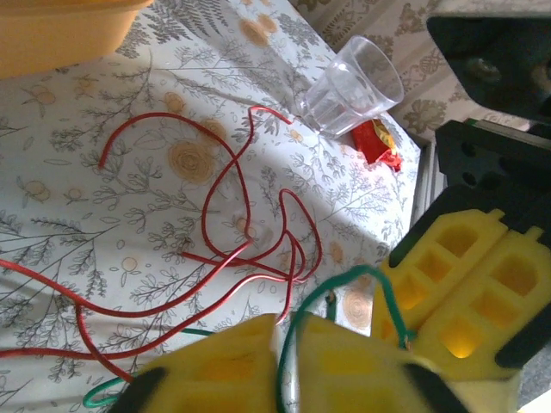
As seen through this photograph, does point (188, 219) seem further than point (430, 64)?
No

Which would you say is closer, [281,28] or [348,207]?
[348,207]

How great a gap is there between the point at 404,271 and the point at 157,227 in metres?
0.17

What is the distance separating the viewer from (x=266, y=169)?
1.043 ft

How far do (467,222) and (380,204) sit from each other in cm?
31.6

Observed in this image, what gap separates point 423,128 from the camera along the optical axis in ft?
1.95

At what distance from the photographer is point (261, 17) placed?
0.42 metres

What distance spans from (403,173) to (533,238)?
0.41 meters

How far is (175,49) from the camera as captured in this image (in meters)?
0.31

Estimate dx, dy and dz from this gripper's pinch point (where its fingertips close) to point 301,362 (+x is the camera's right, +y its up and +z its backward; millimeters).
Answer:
(3, 4, 29)

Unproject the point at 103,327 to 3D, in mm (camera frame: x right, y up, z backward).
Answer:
(-99, -68, -188)

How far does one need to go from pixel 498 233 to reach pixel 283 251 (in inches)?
7.97

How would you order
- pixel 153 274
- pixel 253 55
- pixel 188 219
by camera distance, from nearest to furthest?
pixel 153 274
pixel 188 219
pixel 253 55

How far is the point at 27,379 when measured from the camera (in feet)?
0.53

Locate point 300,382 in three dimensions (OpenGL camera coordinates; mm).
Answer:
(4, -32, -60)

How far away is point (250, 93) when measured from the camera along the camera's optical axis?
348mm

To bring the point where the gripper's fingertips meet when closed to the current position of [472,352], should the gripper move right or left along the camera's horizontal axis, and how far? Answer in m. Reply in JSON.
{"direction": "right", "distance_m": 0.052}

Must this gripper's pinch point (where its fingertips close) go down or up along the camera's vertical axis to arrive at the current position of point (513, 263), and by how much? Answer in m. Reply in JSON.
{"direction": "up", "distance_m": 0.018}

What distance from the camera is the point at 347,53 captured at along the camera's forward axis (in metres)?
0.34

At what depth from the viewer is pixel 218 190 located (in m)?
0.28

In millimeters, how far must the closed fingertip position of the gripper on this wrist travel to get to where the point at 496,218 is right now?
73

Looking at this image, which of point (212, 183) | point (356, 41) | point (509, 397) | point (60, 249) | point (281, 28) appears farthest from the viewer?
point (281, 28)

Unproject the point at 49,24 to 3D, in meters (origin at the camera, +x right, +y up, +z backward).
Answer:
(-0.123, 0.098, -0.179)

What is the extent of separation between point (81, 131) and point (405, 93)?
509mm

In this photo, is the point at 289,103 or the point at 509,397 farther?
the point at 289,103

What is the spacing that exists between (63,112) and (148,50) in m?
0.10

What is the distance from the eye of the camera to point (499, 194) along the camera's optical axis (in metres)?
0.11
